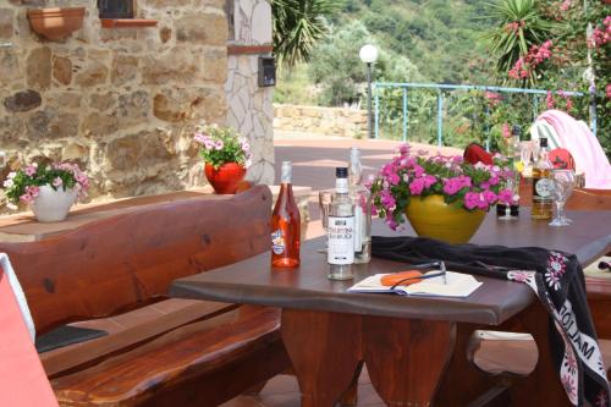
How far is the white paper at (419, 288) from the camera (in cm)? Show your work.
Opposite edges: (354, 284), (482, 284)
Real size ~ 30.8 cm
Size in the image = 482 - 354 = 128 px
Focal length ~ 1160 px
Distance = focal length * real size / size in the image = 1160 * 30.8 / 128 = 279.1 cm
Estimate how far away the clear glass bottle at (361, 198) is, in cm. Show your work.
Opposite edges: (357, 148), (365, 263)
Real size ~ 31.2 cm
Size in the image = sqrt((365 - 357)**2 + (263 - 148)**2) = 115 px
Distance = focal length * real size / size in the image = 1160 * 31.2 / 115 = 314.7 cm
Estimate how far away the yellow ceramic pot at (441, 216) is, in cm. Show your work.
Opposite edges: (406, 207), (477, 231)
Real size ~ 21.7 cm
Size in the image = sqrt((477 - 406)**2 + (231 - 207)**2) = 75 px
Distance = focal length * real size / size in the image = 1160 * 21.7 / 75 = 335.6 cm
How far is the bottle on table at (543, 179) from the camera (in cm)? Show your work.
Opposite edges: (543, 137), (541, 220)
Real size ~ 28.3 cm
Size in the image = sqrt((543 - 541)**2 + (220 - 137)**2) = 83 px
Distance = focal length * real size / size in the image = 1160 * 28.3 / 83 = 395.5 cm
